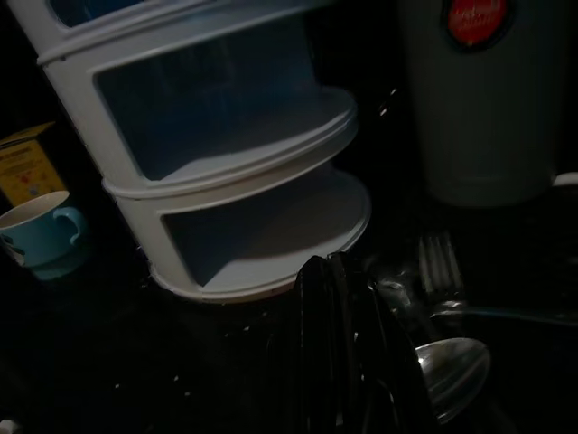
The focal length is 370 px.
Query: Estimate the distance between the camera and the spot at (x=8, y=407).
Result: 264 mm.
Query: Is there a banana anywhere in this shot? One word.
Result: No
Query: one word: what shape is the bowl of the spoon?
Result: Oval
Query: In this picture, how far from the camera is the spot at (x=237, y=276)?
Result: 305 mm.
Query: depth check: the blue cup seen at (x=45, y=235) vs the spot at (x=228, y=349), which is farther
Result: The blue cup seen at (x=45, y=235).
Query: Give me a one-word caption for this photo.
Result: Kitchenware
